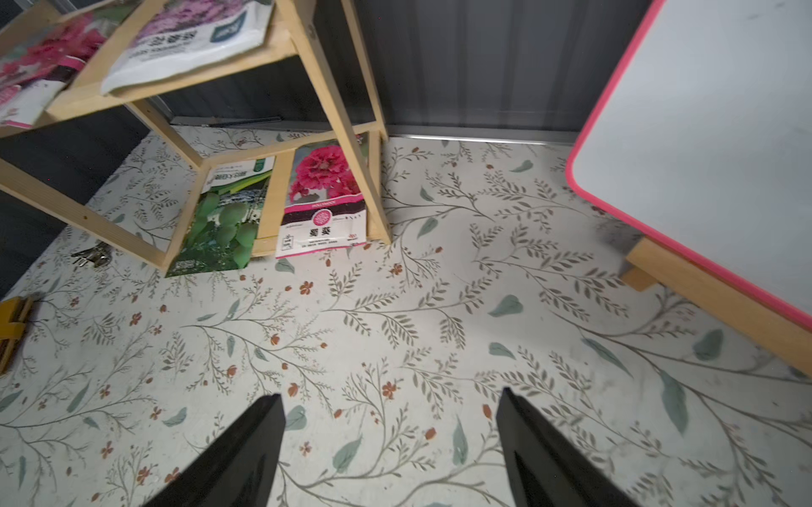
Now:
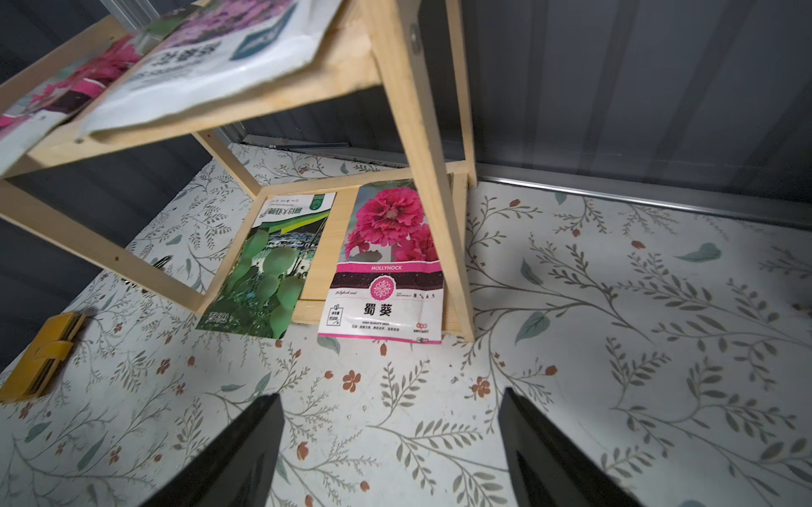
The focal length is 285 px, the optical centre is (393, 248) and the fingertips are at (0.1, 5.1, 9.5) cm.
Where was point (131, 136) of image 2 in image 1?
[141, 91]
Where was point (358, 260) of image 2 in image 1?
[301, 202]
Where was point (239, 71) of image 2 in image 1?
[221, 48]
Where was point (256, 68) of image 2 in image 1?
[231, 46]
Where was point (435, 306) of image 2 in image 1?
[361, 221]
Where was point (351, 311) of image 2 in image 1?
[300, 237]
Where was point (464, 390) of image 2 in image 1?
[385, 273]
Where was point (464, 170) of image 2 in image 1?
[377, 128]
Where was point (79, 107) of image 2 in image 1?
[71, 77]
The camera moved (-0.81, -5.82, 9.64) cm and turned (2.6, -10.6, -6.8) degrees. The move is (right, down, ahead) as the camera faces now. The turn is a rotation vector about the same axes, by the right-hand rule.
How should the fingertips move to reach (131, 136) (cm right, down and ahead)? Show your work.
Same point in image 1: (141, 91)
Lens distortion: small
Without the rotation = (141, 91) rotated by (-2.6, 10.6, 6.8) degrees = (243, 103)
Disparity in x = 243 - 131 = 112 px
Pixels from centre = 243 - 393 = -150 px
Depth = (focal length · move right - pixels from centre · move ahead) / disparity = (285 · (-0.81) - (-150) · 9.64) / 112 = (-230.85 - (-1446)) / 112 = 1215.15 / 112 = 10.8 cm
Right of the camera ≈ -10.0 cm
Down from the camera ≈ -4.0 cm
From the fingertips = (right, down, depth) - fingertips = (-10.0, -4.0, 10.8) - (0.1, 5.1, 9.5) = (-10.1, -9.1, 1.3) cm
Between the fingers? no
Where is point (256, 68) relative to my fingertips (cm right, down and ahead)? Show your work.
Same point in image 1: (231, 46)
Lens distortion: small
Without the rotation = (231, 46) rotated by (-2.6, 10.6, 6.8) degrees = (319, 66)
Disparity in x = 319 - 256 = 63 px
Pixels from centre = 319 - 393 = -74 px
Depth = (focal length · move right - pixels from centre · move ahead) / disparity = (285 · (-0.81) - (-74) · 9.64) / 63 = (-230.85 - (-713.36)) / 63 = 482.51 / 63 = 7.7 cm
Right of the camera ≈ -3.7 cm
Down from the camera ≈ -4.5 cm
From the fingertips = (right, down, depth) - fingertips = (-3.7, -4.5, 7.7) - (0.1, 5.1, 9.5) = (-3.8, -9.6, -1.8) cm
Between the fingers? no
